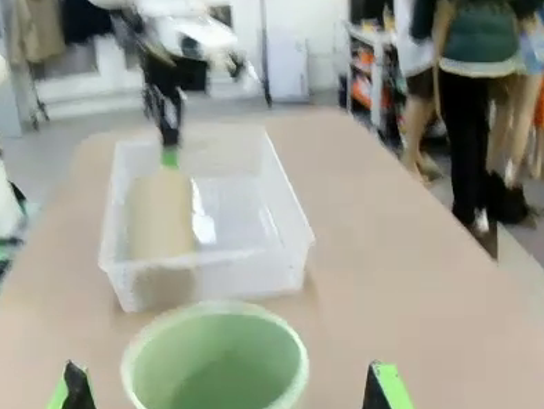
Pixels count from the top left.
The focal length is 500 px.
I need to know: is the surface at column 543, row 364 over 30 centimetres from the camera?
Yes

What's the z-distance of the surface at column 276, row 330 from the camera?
24.6 centimetres

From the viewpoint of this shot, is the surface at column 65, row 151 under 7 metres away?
Yes

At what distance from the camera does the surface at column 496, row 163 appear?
223.8 centimetres

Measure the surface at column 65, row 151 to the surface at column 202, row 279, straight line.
324.0 centimetres

